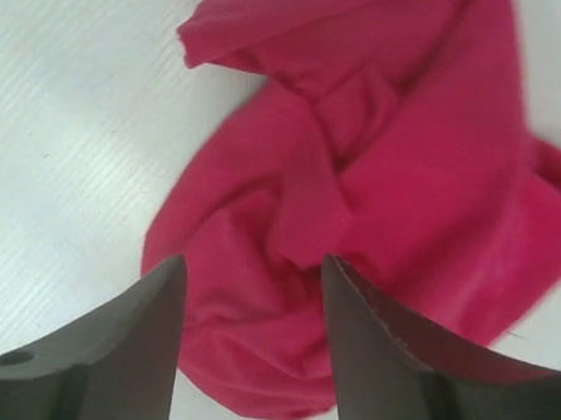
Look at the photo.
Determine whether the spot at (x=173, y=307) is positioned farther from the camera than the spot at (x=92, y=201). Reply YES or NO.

NO

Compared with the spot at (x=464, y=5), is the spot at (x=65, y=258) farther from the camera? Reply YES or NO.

YES

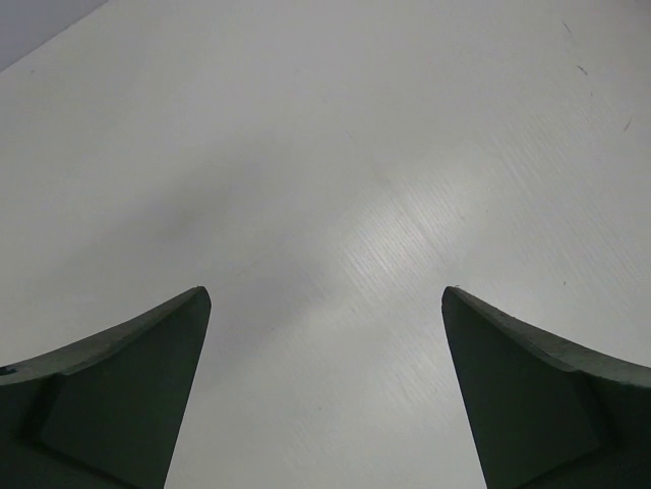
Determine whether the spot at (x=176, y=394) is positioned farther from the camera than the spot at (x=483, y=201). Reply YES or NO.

NO

